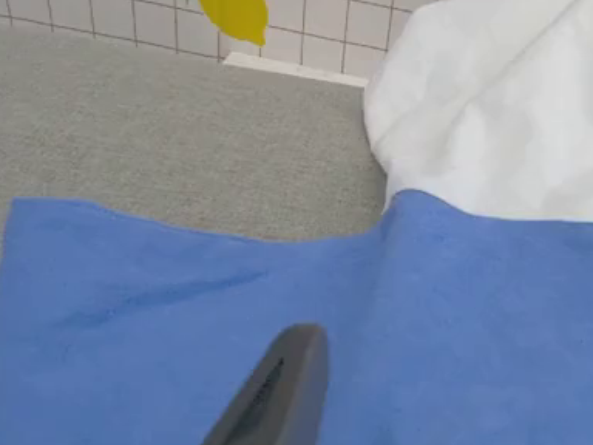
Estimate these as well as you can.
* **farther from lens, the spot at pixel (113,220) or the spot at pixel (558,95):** spot at pixel (558,95)
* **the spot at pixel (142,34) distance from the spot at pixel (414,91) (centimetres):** 67.7
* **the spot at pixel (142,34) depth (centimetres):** 96.7
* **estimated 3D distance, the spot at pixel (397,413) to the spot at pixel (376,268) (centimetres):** 6.3
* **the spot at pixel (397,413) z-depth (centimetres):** 18.9
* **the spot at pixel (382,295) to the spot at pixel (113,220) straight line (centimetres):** 8.1
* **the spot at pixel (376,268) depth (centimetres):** 24.3
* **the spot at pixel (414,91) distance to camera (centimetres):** 35.1
